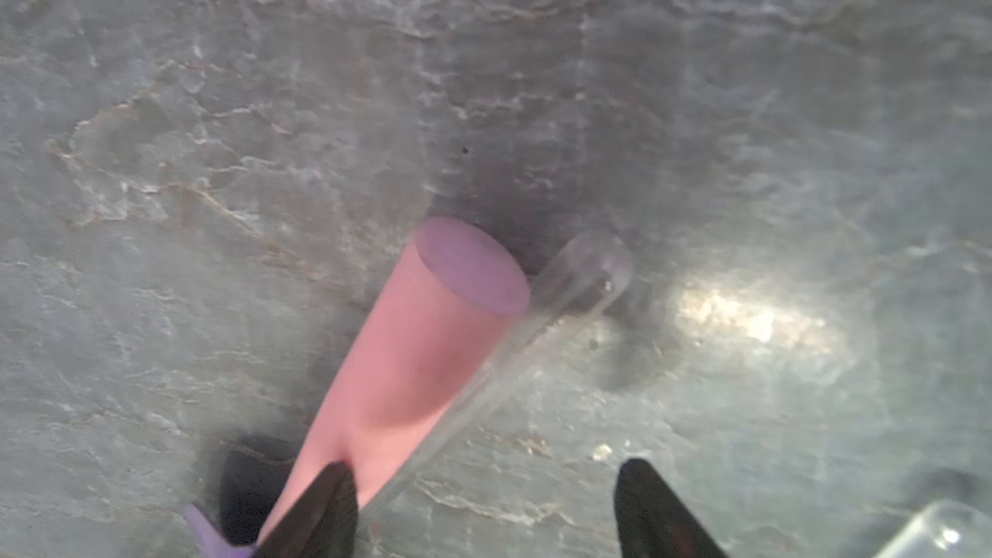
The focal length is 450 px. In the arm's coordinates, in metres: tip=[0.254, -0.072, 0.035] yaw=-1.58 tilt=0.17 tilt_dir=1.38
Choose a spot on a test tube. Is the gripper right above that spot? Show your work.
Test tube: pixel (948, 553)
Where the gripper would land: (491, 401)
Gap right in the picture ~ 0.111 m
Gap up in the picture ~ -0.024 m
Picture right, in the arm's axes = (cos(yaw), sin(yaw)) = (cos(-1.58), sin(-1.58)) = (-0.009, -1.000)
Picture up, in the arm's axes = (-sin(yaw), cos(yaw)) = (1.000, -0.009)
Move = gap right * picture right + gap up * picture up = 0.111 * (-0.009, -1.000) + (-0.024) * (1.000, -0.009) = (-0.025, -0.111) m
New position = tip + move = (0.254, -0.072) + (-0.025, -0.111) = (0.229, -0.183) m
Distance to move = sqrt((-0.025)**2 + (-0.111)**2) = 0.114 m
Lined up (within 0.02 m)? 0.114 >= 0.02, so no
